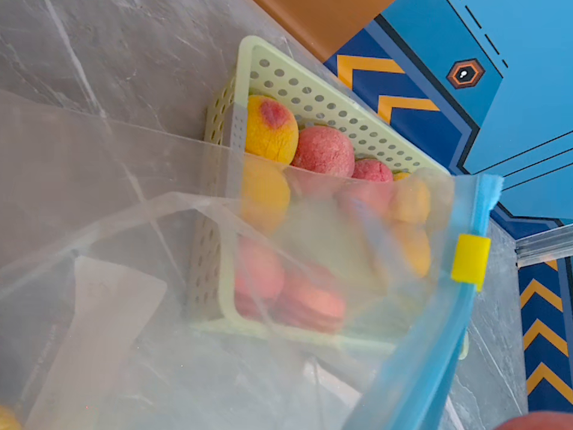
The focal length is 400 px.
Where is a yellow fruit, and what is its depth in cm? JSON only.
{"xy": [271, 131], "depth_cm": 33.2}
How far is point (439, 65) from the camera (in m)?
0.52
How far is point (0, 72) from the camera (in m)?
0.26
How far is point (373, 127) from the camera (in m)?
0.41
